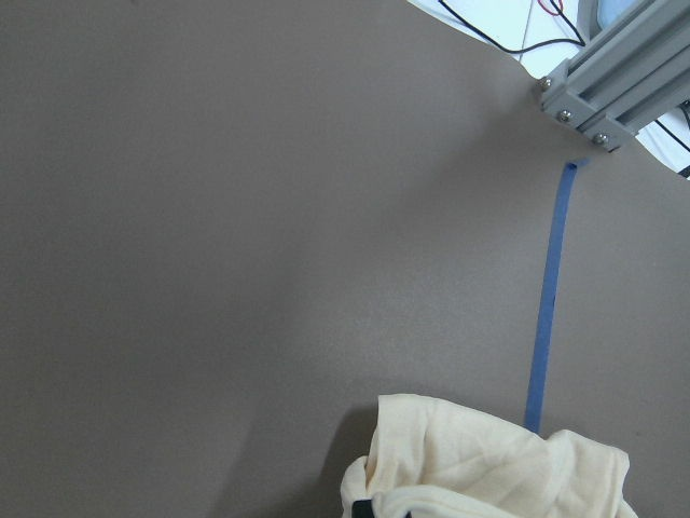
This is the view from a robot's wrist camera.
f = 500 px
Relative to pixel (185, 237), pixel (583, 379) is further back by 5.8 cm.
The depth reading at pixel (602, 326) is 30.4 cm.
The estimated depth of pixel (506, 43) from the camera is 53.8 cm.
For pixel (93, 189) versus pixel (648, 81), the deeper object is pixel (648, 81).
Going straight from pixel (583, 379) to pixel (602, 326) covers 3.9 cm.
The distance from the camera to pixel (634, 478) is 27.5 cm.
